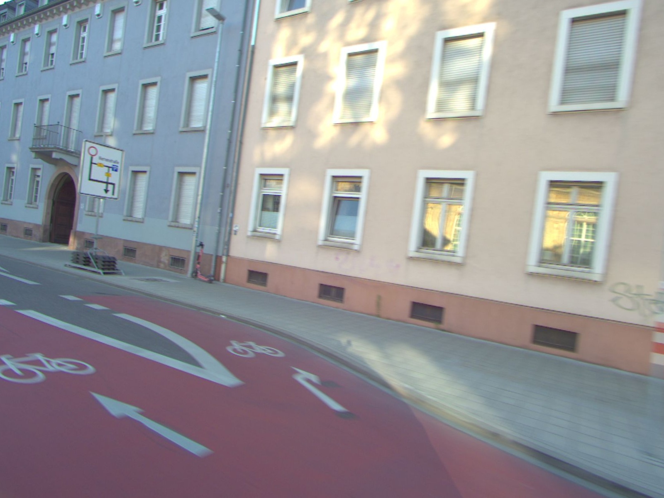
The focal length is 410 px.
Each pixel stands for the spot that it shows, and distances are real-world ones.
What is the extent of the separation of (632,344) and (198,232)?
1266 centimetres

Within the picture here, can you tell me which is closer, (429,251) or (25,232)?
(429,251)

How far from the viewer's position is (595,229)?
844cm

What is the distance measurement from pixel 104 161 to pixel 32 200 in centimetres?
1208

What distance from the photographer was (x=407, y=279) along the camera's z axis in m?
10.4

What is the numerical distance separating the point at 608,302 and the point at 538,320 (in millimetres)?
1328

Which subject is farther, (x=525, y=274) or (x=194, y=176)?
(x=194, y=176)

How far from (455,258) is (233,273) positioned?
7.33 m

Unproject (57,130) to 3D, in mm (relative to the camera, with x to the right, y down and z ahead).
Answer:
(-12075, -4973, 18357)

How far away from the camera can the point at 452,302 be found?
9.64m

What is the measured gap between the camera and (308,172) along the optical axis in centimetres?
1226

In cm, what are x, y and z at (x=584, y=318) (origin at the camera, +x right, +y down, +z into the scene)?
(513, 137, 820)

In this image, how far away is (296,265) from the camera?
1226 centimetres

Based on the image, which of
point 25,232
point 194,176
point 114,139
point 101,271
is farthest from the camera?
point 25,232

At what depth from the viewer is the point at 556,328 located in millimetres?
8442

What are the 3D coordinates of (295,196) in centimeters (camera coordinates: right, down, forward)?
(-110, -153, 1243)

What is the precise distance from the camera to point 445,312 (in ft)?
31.8

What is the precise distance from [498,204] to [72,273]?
12.0 m

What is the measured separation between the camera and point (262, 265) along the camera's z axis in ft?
42.3

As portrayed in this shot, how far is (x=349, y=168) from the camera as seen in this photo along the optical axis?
11.5 metres

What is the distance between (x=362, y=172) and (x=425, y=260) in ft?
9.64

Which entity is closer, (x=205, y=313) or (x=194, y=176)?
(x=205, y=313)

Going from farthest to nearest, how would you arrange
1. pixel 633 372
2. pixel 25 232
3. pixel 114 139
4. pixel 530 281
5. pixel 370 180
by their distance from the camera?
1. pixel 25 232
2. pixel 114 139
3. pixel 370 180
4. pixel 530 281
5. pixel 633 372
